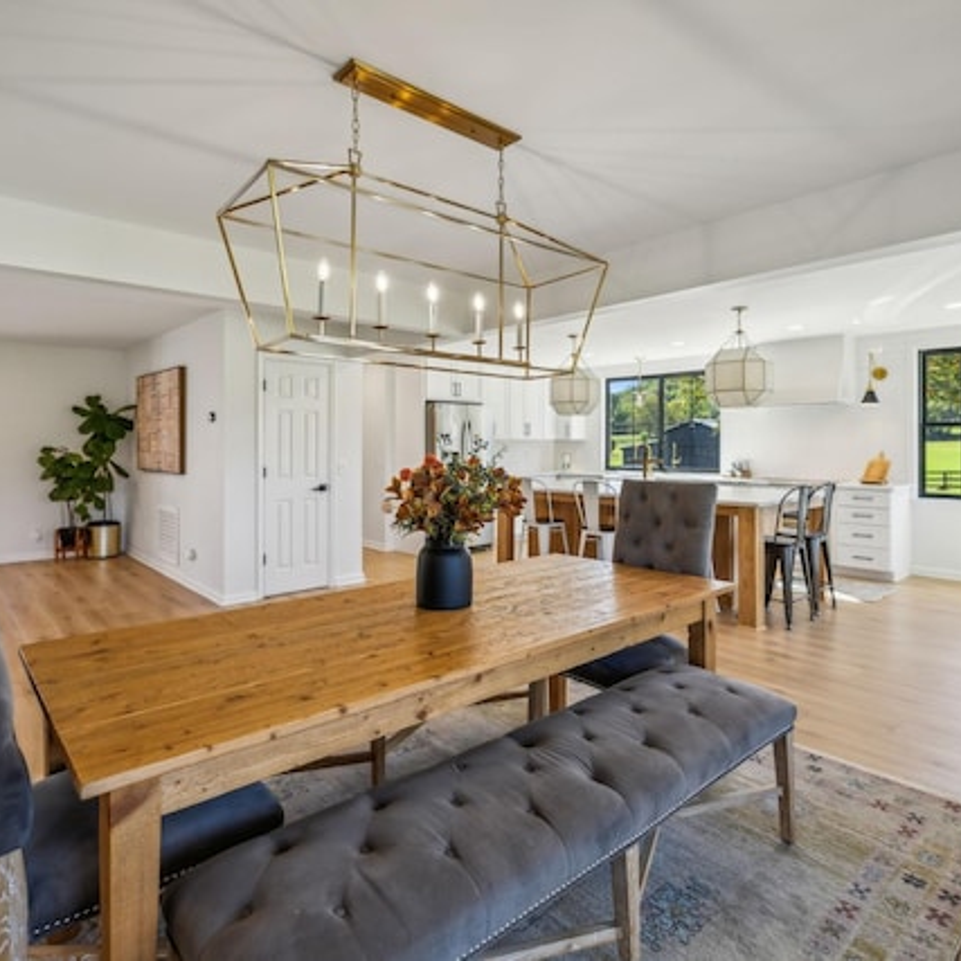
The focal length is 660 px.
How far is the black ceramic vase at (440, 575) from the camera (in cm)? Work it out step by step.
Edges: (438, 541), (438, 611)
Physical span ≈ 23.1 cm
Apparent span = 611 - 541 = 70 px
Distance = focal length × physical span / apparent span = 660 × 23.1 / 70 = 217.8 cm
